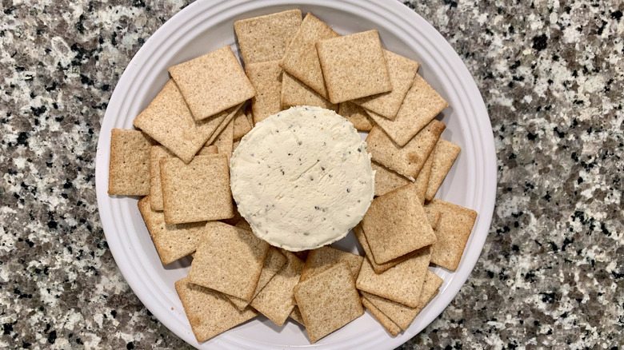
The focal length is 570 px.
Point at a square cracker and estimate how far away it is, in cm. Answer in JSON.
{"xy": [177, 123], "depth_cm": 30.9}
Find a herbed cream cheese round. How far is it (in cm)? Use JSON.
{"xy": [302, 178], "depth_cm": 29.3}
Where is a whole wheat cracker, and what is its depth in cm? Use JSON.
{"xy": [212, 83], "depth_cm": 30.7}
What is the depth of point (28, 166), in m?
0.334
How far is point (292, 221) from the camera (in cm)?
29.5
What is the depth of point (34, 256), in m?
0.340
